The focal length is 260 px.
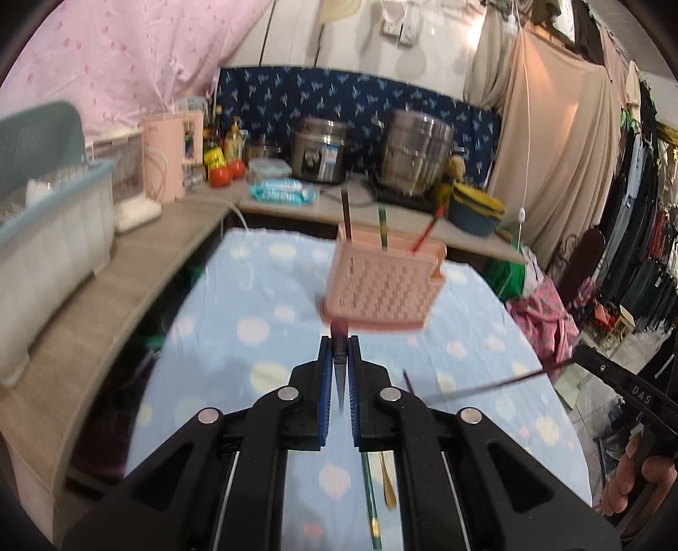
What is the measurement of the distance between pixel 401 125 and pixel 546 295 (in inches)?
39.11

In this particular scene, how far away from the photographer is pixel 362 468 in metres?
0.231

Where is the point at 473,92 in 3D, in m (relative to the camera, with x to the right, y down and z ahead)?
(0.719, -0.979, 1.006)

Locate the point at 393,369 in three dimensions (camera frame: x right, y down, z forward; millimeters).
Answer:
(79, 138, 359)

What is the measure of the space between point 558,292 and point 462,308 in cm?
106.0

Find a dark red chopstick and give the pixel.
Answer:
(339, 339)

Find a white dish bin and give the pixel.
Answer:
(47,237)

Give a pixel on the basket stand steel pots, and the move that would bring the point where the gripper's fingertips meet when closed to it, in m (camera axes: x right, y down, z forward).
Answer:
(412, 156), offset (0.262, -0.459, 0.708)

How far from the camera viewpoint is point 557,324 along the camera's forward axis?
85.6 centimetres

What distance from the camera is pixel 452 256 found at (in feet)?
3.093

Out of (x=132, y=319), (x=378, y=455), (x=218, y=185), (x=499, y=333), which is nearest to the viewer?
(x=378, y=455)

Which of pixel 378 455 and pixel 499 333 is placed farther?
pixel 499 333

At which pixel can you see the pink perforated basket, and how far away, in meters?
[379,289], 0.379 meters

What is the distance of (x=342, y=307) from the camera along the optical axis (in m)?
0.394

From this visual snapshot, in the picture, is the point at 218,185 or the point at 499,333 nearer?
the point at 499,333

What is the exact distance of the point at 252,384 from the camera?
293 millimetres

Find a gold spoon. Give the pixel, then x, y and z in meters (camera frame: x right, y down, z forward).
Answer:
(387, 487), at (0.052, 0.234, 0.213)

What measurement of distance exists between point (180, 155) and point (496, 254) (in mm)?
1060

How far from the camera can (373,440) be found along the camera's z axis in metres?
0.062

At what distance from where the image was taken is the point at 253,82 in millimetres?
950

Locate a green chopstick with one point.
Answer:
(370, 500)

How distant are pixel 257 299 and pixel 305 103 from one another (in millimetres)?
1046

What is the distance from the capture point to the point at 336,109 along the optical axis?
1.048 meters
